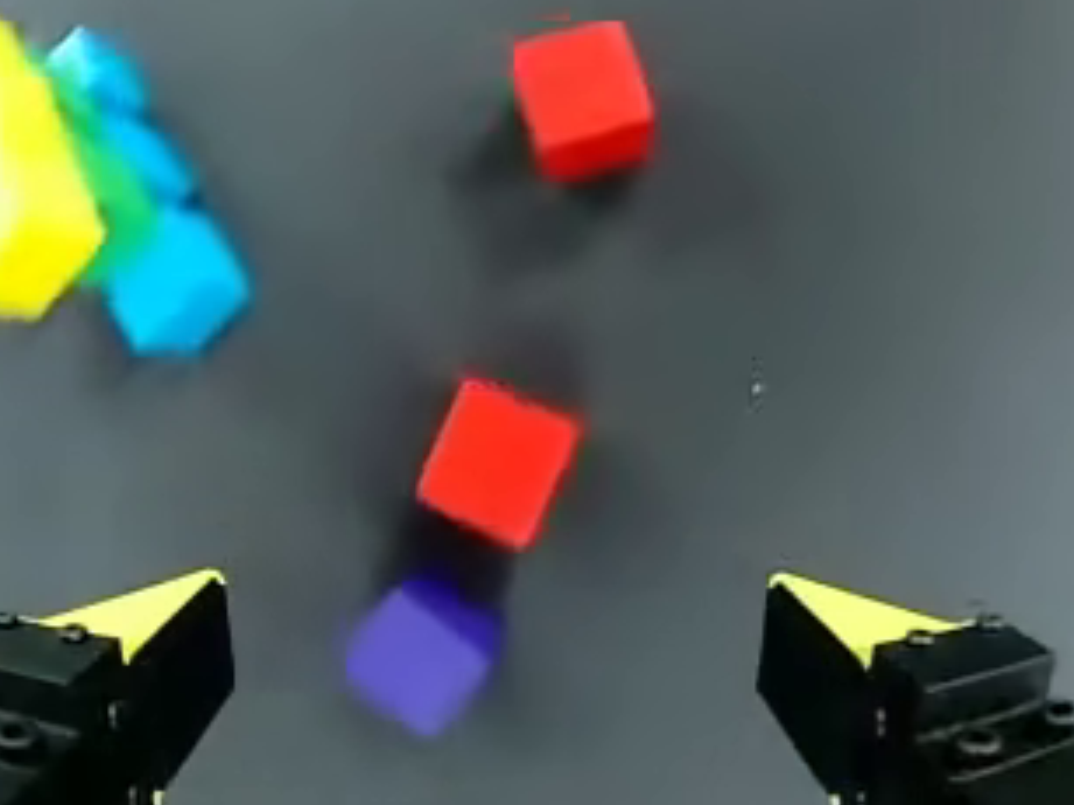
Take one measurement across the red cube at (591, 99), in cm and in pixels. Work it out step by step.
Physical size ≈ 3.1 cm
Edges: (526, 118), (644, 84)
Apparent size = √((644 - 526)² + (118 - 84)²) = 123 px
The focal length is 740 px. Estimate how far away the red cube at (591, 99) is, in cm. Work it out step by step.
Distance = focal length · physical size / apparent size = 740 · 3.1 / 123 = 18.7 cm
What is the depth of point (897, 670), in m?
0.065
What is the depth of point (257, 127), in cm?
22.8
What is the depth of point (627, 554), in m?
0.193
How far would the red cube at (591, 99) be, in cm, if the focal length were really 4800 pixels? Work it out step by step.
Distance = focal length · physical size / apparent size = 4800 · 3.1 / 123 = 121.0 cm
